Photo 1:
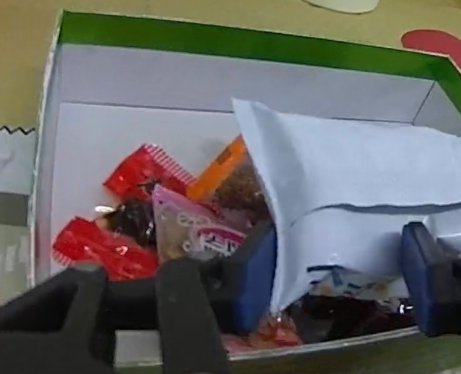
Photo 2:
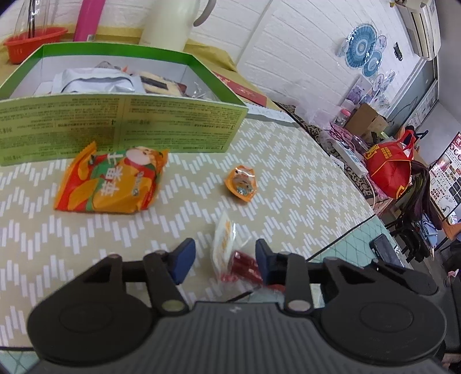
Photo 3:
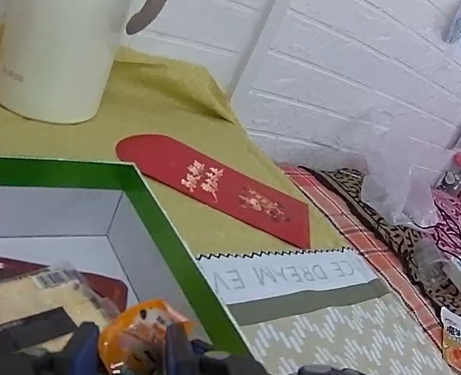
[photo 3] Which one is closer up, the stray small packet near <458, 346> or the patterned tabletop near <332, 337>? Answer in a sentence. The nearer to the camera, of the stray small packet near <458, 346> and the patterned tabletop near <332, 337>, is the patterned tabletop.
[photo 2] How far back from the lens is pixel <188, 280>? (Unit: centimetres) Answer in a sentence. The depth of pixel <188, 280> is 14.7 cm.
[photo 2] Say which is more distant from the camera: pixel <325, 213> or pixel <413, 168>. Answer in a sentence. Comparing how far pixel <325, 213> and pixel <413, 168> are from the camera, the farther is pixel <413, 168>.
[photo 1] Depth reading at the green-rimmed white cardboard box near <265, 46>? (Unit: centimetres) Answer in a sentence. The distance from the camera to the green-rimmed white cardboard box near <265, 46> comes out to 33.3 cm.
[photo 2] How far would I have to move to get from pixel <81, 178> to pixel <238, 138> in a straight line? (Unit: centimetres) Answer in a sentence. The real-world distance between pixel <81, 178> and pixel <238, 138> is approximately 23.0 cm.
